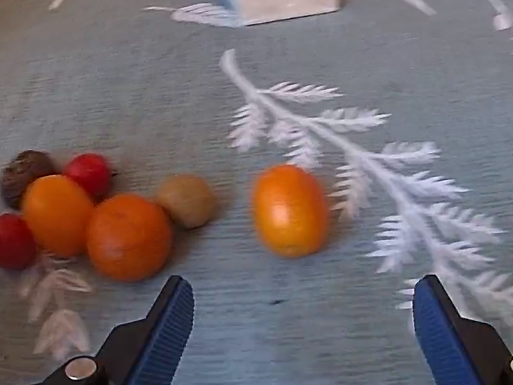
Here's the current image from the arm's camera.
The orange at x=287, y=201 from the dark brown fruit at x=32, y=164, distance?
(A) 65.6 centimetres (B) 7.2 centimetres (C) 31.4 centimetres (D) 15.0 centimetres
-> (D) 15.0 centimetres
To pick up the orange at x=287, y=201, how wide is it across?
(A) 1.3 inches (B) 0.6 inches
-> (A) 1.3 inches
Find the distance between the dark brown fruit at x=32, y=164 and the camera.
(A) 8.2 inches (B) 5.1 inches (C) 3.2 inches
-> (A) 8.2 inches
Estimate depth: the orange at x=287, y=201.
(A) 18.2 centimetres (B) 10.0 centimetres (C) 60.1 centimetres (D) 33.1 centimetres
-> (A) 18.2 centimetres
